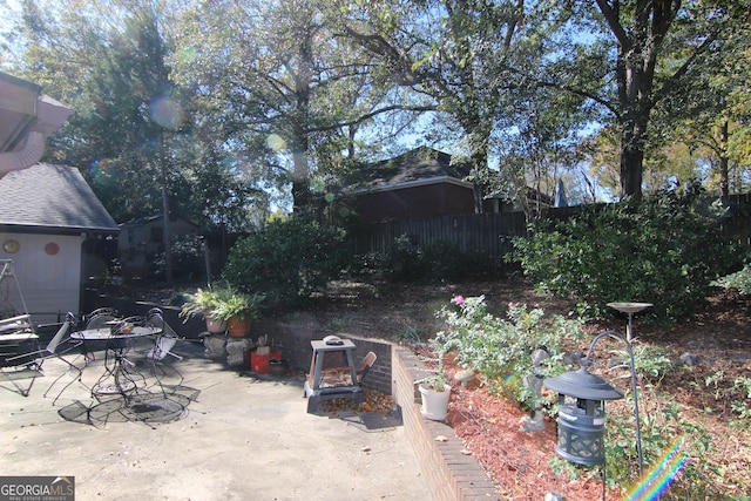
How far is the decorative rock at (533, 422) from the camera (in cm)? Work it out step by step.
Opposite edges: (519, 423), (544, 423)
Physical size ≈ 18.9 cm
Size in pixels = 544 - 519 = 25 px
Focal length ≈ 440 px
Depth = focal length × physical size / size in pixels = 440 × 18.9 / 25 = 332.6 cm
